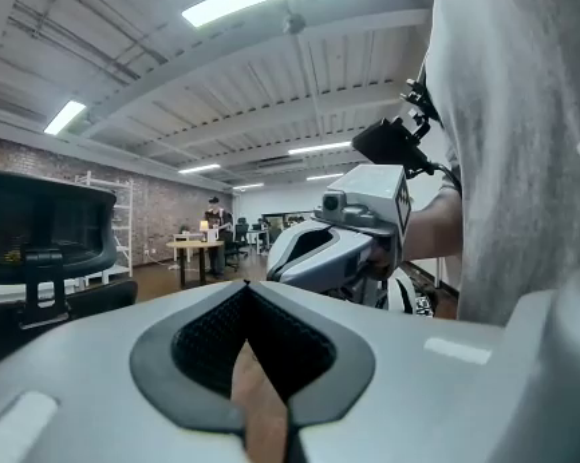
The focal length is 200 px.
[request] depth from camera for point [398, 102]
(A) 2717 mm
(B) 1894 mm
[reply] A
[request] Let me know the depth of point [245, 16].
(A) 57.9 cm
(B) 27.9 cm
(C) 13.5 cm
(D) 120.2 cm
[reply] D
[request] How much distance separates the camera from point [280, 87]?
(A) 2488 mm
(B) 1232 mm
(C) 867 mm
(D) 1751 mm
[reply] A
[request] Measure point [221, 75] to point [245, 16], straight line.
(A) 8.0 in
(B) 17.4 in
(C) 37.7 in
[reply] C
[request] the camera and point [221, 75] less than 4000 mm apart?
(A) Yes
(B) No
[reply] A
